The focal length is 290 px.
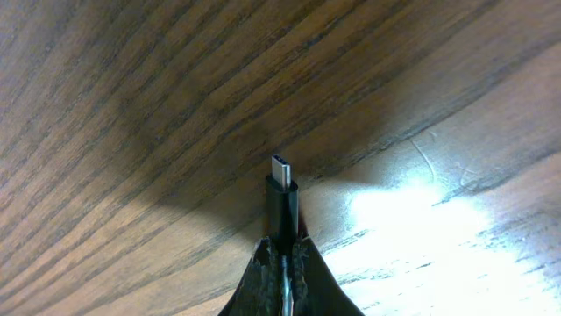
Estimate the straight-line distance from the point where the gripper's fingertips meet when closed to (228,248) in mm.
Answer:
19

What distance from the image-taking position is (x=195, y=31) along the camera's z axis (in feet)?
0.238

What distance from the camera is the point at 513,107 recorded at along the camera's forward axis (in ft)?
0.232

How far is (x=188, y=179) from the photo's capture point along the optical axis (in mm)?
91

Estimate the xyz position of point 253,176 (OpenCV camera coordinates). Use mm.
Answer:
(-7, 6, 88)

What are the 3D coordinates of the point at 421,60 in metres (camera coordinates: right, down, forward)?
(0.035, -0.024, 0.069)

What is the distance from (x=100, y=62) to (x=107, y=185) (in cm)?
4.1

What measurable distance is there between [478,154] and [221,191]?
7.5 centimetres

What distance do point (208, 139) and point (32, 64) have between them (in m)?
0.055

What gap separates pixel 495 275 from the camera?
92mm

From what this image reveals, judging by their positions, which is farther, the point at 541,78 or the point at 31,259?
the point at 31,259

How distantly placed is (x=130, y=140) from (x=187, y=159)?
0.019 metres

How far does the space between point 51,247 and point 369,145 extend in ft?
0.417

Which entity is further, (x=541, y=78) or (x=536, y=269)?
(x=536, y=269)

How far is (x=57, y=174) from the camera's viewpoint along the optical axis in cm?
9.7

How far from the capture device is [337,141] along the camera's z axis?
0.262 feet

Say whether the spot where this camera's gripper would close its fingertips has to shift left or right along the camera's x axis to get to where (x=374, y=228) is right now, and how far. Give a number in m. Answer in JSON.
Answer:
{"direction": "right", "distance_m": 0.031}

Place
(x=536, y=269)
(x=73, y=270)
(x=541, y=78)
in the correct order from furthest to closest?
(x=73, y=270) > (x=536, y=269) > (x=541, y=78)

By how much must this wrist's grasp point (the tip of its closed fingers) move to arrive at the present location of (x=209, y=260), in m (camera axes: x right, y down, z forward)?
(-0.025, 0.003, 0.010)

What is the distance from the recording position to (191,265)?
10.7 centimetres

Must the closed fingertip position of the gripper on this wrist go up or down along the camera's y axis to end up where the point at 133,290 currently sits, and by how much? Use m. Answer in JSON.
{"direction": "down", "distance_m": 0.020}

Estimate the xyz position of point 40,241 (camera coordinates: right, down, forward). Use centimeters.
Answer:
(-9.4, 3.4, 11.2)

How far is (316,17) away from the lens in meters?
0.068

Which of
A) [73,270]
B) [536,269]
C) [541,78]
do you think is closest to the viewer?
[541,78]

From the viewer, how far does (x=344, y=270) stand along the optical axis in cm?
9.9

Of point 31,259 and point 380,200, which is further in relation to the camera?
point 31,259
